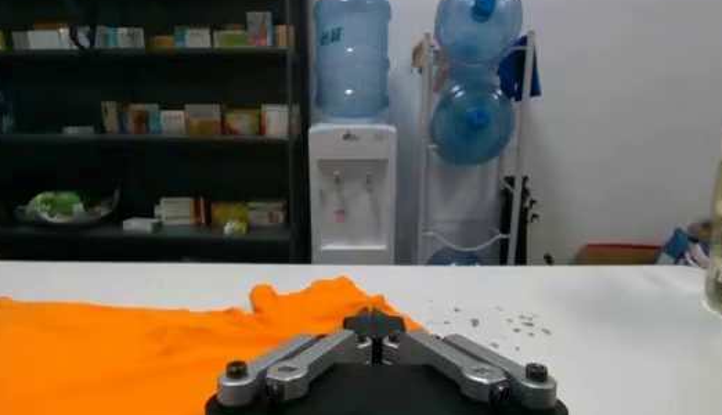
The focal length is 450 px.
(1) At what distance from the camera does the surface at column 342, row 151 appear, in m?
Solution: about 1.54 metres
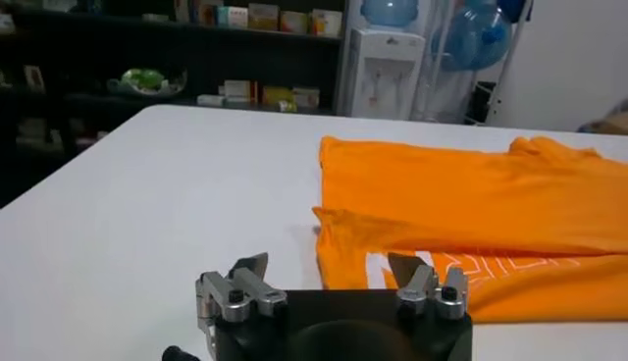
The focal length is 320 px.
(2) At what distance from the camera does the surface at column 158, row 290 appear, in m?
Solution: about 0.23 metres
